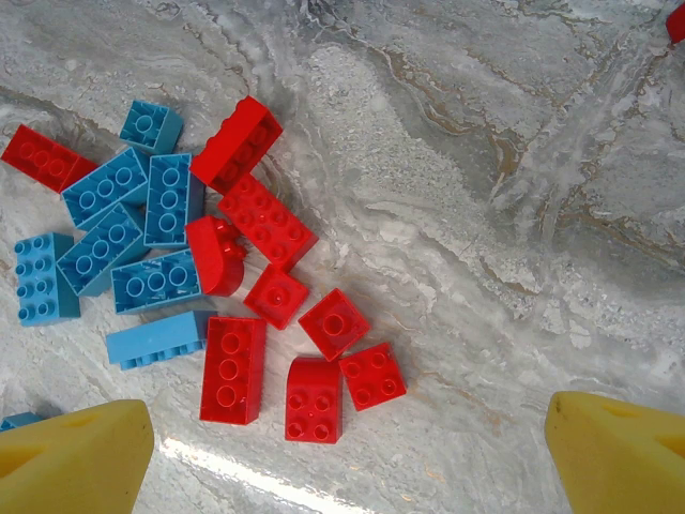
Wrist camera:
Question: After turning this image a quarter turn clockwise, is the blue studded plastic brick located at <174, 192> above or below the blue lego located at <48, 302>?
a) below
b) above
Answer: a

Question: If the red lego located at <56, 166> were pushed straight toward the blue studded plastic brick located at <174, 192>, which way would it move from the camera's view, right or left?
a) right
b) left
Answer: a

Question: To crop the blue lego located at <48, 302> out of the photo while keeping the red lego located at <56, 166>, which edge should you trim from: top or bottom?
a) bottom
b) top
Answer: a

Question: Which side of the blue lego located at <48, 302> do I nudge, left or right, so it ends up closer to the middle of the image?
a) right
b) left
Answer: b

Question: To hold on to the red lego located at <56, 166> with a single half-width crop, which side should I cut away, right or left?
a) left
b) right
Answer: b

